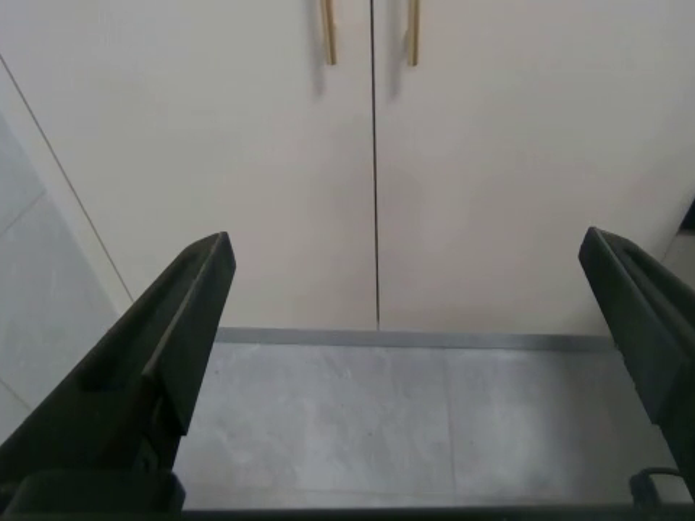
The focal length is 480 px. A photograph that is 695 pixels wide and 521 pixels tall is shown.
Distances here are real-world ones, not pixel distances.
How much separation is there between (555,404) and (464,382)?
0.476 ft

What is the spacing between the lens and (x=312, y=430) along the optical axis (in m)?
0.724

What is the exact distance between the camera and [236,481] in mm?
676

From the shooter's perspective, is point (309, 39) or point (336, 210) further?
point (336, 210)

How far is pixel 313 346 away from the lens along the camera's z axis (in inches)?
32.95

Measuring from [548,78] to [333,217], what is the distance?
0.279 meters

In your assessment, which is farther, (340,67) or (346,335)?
(346,335)

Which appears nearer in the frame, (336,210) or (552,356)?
(336,210)

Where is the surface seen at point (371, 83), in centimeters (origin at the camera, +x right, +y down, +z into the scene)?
(2.4, -17.2, 46.0)

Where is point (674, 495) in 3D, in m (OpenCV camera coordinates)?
(0.451, 0.325, 0.610)

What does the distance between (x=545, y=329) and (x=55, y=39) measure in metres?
0.692

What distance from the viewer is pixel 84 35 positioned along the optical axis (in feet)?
1.487

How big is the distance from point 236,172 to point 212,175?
0.029 m

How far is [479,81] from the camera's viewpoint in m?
0.447

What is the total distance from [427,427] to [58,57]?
2.144 ft

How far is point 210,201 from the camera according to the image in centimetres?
57.6

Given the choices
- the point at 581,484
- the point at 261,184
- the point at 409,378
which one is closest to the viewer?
the point at 261,184

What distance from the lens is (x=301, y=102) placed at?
48.0 cm

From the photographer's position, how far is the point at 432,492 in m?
0.641

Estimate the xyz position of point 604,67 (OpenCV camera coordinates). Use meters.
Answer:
(0.240, -0.180, 0.424)

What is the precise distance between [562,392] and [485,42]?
0.561 m

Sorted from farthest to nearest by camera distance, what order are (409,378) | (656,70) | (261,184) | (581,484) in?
(409,378)
(581,484)
(261,184)
(656,70)

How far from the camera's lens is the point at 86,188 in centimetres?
57.8
